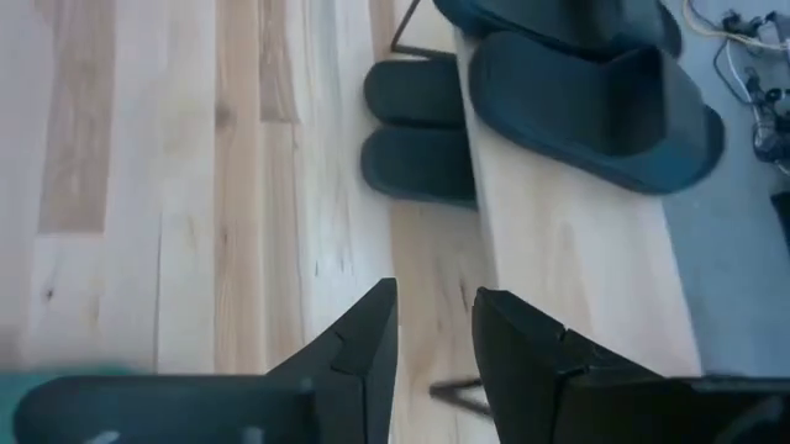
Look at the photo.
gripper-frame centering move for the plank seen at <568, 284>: Right by 12.7 cm, then down by 10.1 cm
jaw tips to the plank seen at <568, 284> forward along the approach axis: 18.5 cm
